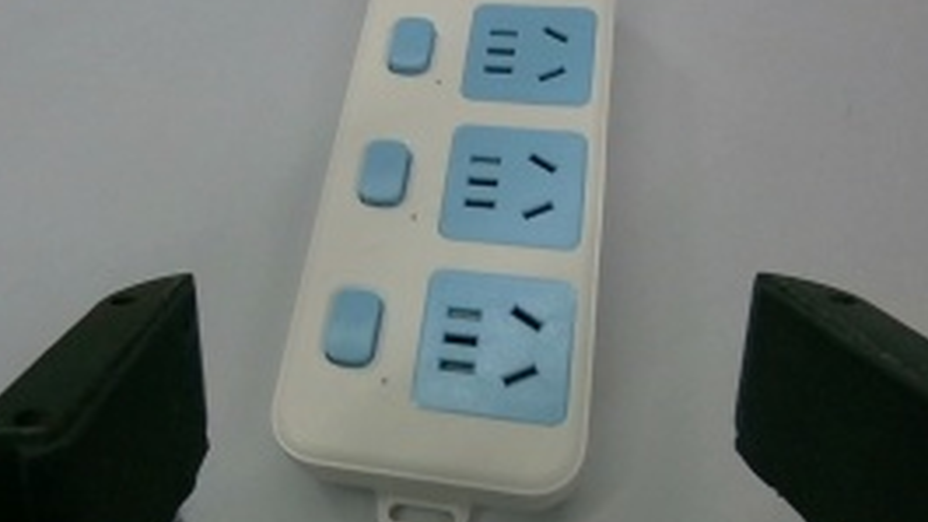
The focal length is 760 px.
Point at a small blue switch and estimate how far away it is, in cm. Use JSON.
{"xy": [355, 324], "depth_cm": 17.6}
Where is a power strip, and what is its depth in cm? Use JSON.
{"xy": [432, 397], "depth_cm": 17.0}
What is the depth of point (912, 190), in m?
0.214
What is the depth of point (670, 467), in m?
0.187
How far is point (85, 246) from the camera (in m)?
0.231
